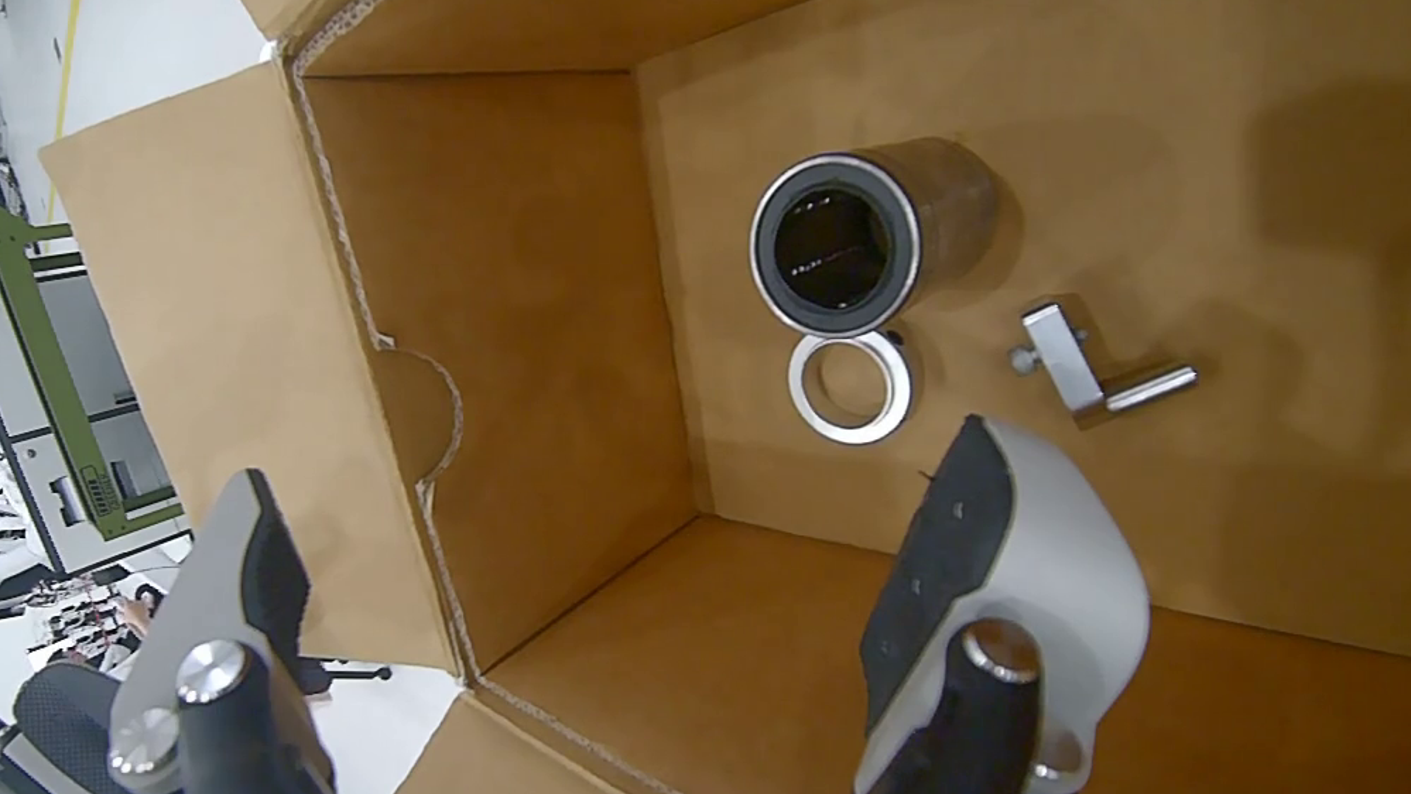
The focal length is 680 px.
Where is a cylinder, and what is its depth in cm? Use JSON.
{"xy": [853, 232], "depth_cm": 19.8}
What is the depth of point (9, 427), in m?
1.41
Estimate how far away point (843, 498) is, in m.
0.30
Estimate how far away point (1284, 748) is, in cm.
16.4
